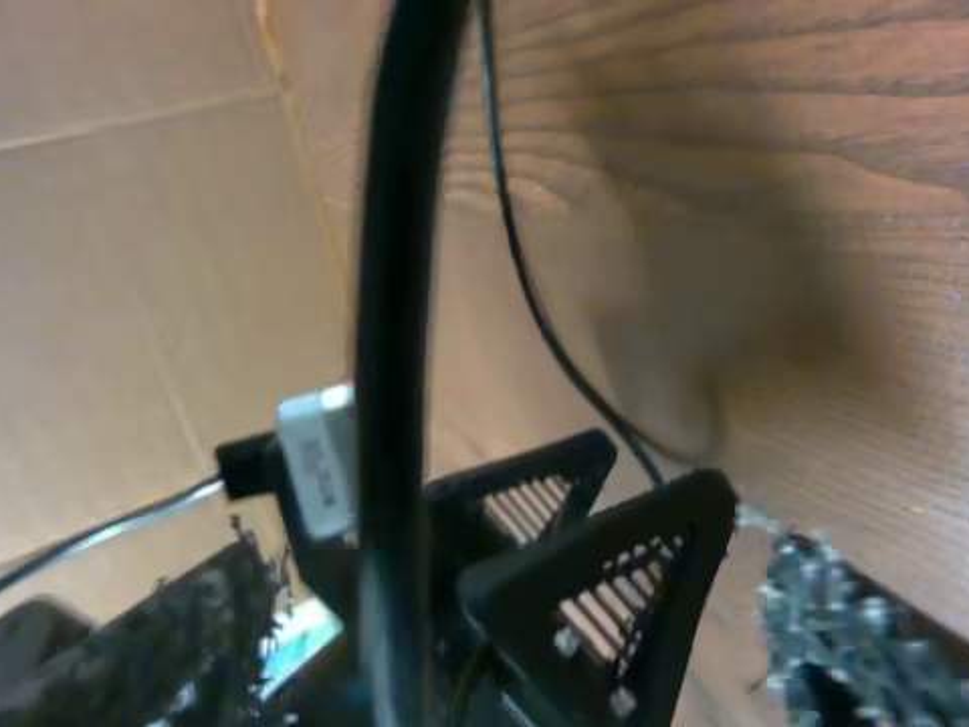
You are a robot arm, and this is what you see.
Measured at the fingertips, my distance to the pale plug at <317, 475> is 10.8 centimetres.
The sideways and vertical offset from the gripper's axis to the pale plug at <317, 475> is 5.4 centimetres left and 3.7 centimetres down.
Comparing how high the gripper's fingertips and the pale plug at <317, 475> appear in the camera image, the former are lower.
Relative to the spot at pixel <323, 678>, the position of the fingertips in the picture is higher.
